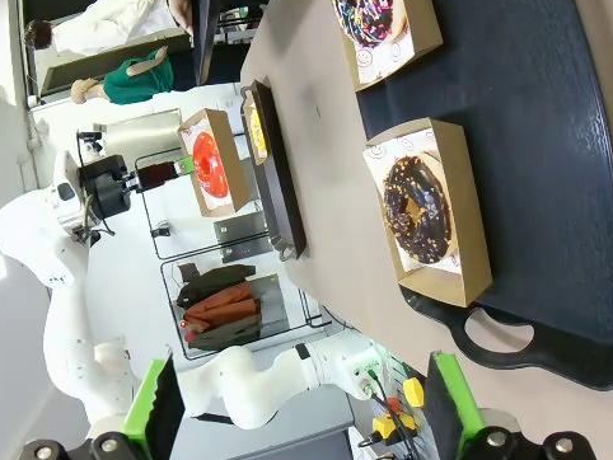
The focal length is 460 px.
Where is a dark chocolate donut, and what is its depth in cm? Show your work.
Location: (416, 207)
Endpoints: (394, 165), (441, 258)
Apparent size = √((441 − 394)² + (258 − 165)²) = 104 px
Physical size ≈ 9.0 cm
Distance from the camera = focal length × physical size ÷ apparent size = 460 × 9.0 ÷ 104 = 39.8 cm
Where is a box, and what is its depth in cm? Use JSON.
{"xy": [371, 65], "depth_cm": 39.2}
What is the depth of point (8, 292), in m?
2.909
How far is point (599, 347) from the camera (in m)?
0.237
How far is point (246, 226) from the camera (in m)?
4.386
